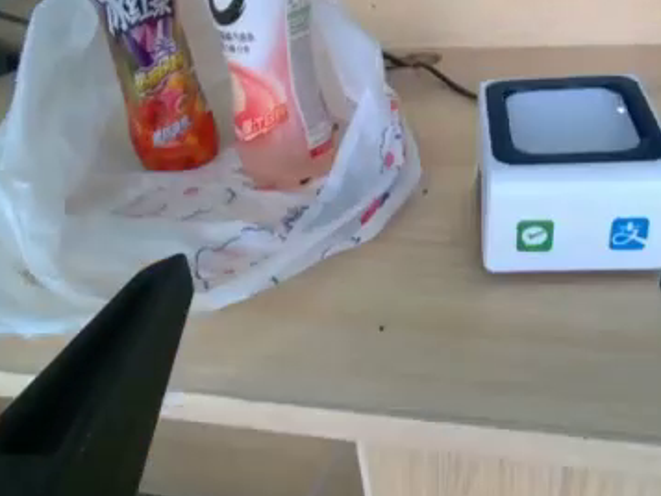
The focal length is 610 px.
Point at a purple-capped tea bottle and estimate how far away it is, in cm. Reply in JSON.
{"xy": [150, 65], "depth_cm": 41.6}
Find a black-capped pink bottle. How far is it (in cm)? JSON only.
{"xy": [271, 65], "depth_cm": 37.3}
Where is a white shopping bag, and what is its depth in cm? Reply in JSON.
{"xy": [113, 223], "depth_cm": 39.3}
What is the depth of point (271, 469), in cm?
114.8
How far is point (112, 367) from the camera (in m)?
0.09
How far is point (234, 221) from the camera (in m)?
0.39
